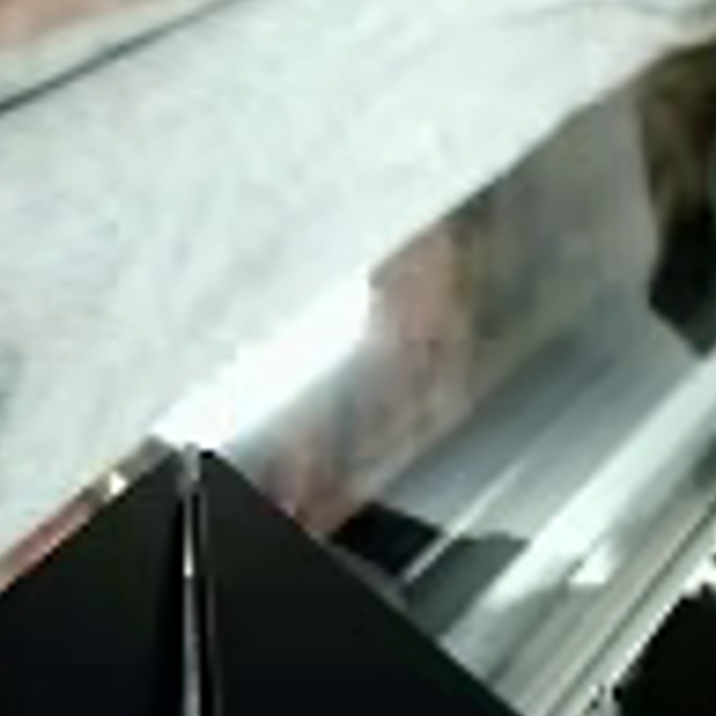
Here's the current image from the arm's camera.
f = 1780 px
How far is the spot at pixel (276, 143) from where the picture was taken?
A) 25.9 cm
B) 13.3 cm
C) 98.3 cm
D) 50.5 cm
D
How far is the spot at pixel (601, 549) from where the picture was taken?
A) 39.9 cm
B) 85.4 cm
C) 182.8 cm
B
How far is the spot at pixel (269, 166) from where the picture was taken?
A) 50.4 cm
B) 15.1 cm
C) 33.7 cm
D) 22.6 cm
A
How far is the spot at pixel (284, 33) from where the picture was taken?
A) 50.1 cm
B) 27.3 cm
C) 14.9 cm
A
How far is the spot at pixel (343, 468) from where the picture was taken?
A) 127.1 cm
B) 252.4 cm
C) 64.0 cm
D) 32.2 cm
C
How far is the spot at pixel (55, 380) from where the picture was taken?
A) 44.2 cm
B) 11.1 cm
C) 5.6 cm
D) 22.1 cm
A
